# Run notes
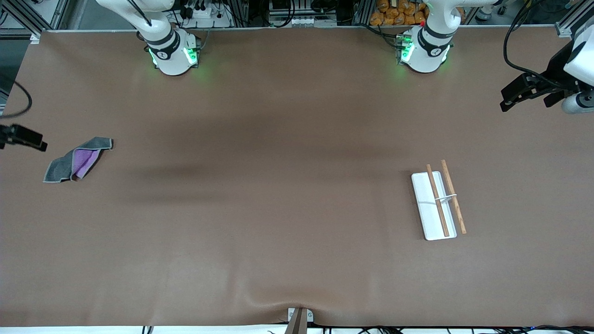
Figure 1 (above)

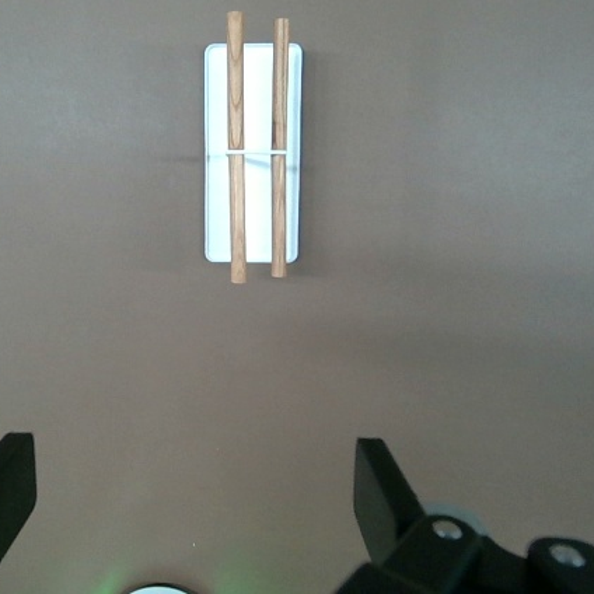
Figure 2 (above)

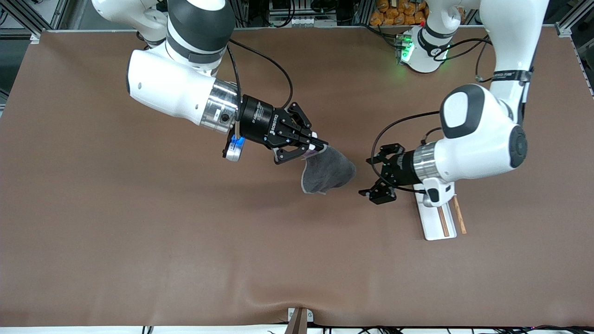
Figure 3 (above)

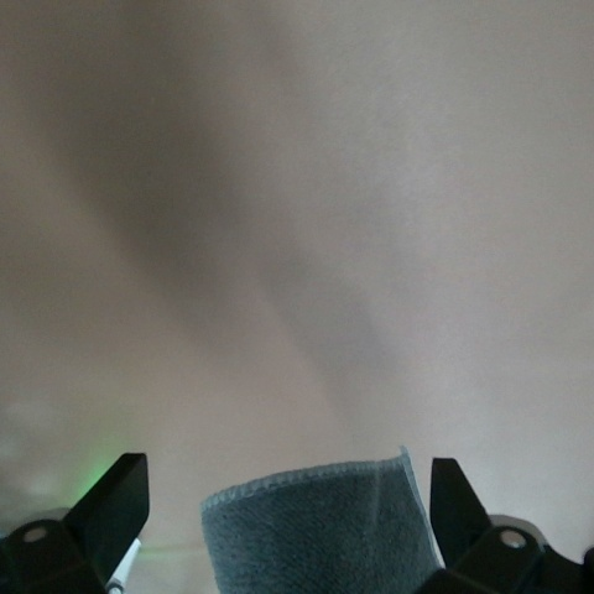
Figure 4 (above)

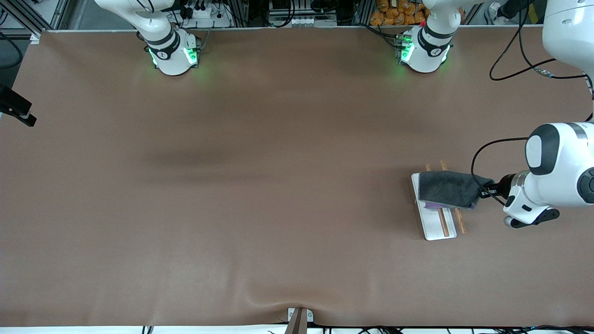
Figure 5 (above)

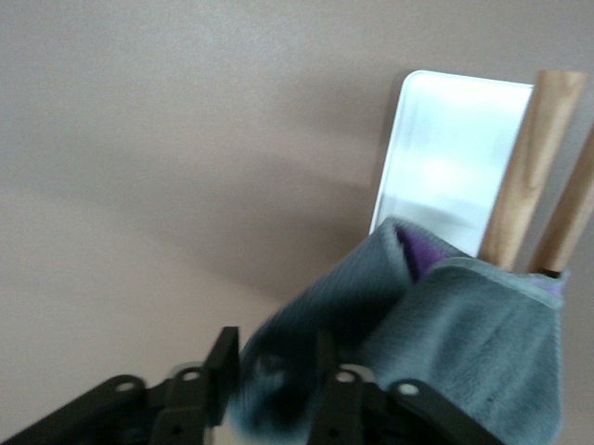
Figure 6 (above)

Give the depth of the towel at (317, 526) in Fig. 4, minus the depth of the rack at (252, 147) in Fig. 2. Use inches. -14.5 inches.
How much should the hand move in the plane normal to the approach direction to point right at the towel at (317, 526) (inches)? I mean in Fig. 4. Right 0.4 inches, down 0.8 inches.
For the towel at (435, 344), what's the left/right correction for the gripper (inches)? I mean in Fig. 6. Right 2.6 inches.
